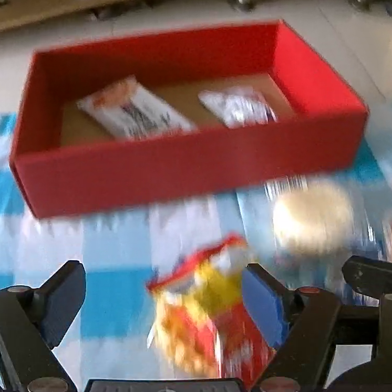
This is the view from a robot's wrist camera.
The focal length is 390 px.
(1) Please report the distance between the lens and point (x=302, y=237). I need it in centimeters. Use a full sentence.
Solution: The z-distance from the camera to point (x=302, y=237) is 26.6 centimeters.
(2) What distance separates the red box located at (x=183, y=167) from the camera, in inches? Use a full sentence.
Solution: The distance between the lens and the red box located at (x=183, y=167) is 11.4 inches.
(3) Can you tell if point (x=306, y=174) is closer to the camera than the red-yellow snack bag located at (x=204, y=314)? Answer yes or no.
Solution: No.
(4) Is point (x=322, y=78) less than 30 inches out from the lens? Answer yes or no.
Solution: Yes.
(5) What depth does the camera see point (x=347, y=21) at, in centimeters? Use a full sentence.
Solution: Point (x=347, y=21) sits 95.1 centimeters from the camera.
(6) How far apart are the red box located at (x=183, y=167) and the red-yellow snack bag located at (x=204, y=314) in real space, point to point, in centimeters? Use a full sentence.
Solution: The actual distance between the red box located at (x=183, y=167) and the red-yellow snack bag located at (x=204, y=314) is close to 11.7 centimeters.
